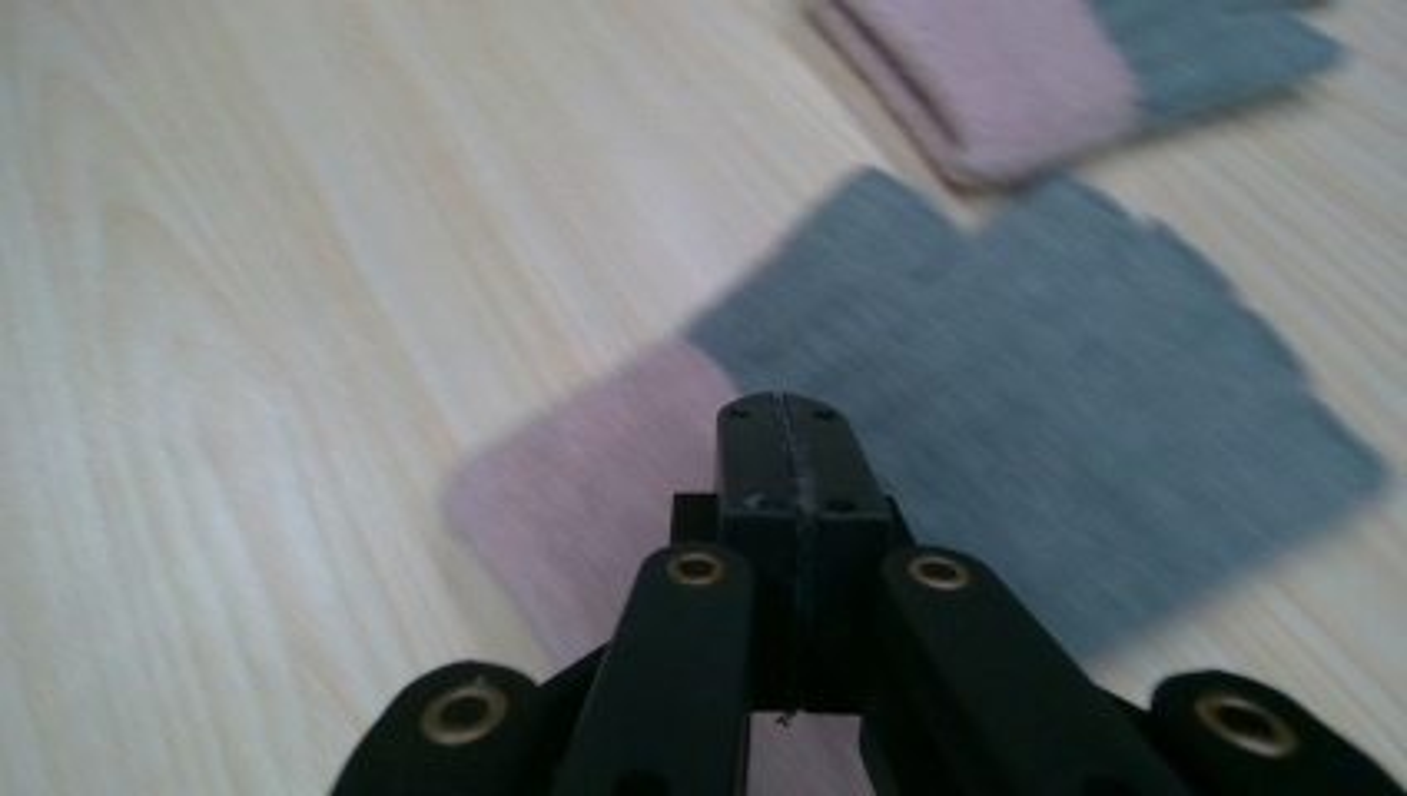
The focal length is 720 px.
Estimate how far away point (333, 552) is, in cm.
12.8
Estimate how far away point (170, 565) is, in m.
0.12
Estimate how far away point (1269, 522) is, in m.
0.14
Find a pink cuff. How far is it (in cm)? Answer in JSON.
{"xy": [1000, 74], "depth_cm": 15.8}
